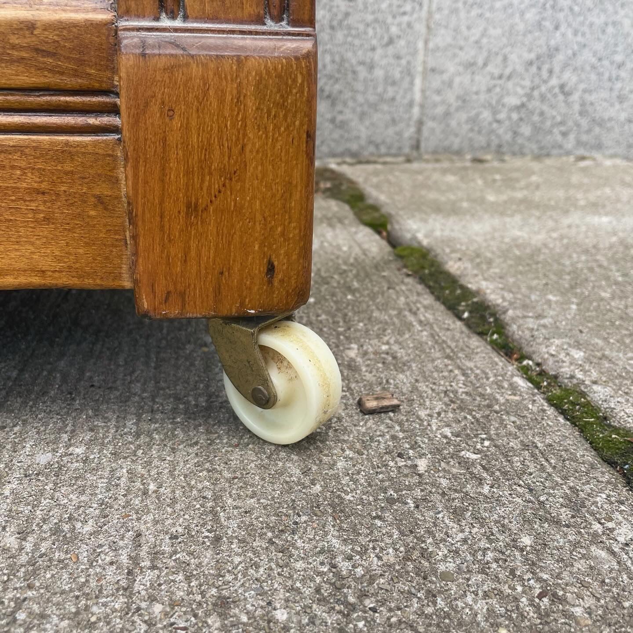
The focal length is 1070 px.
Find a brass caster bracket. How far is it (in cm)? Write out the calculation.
Pixel: (245, 356)
Opposite edges: (233, 318), (262, 408)
Apparent size = sqrt((262 - 233)^2 + (408 - 318)^2) = 95 px
Real size ≈ 3.0 cm
Depth = focal length * real size / apparent size = 1070 * 3.0 / 95 = 33.8 cm
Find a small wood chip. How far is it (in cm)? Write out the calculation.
Pixel: (378, 402)
Opposite edges: (358, 404), (399, 402)
Apparent size = sqrt((399 - 358)^2 + (404 - 402)^2) = 41 px
Real size ≈ 1.5 cm
Depth = focal length * real size / apparent size = 1070 * 1.5 / 41 = 39.1 cm
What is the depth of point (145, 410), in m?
0.369
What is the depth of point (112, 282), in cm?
32.6
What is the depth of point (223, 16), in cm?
30.5
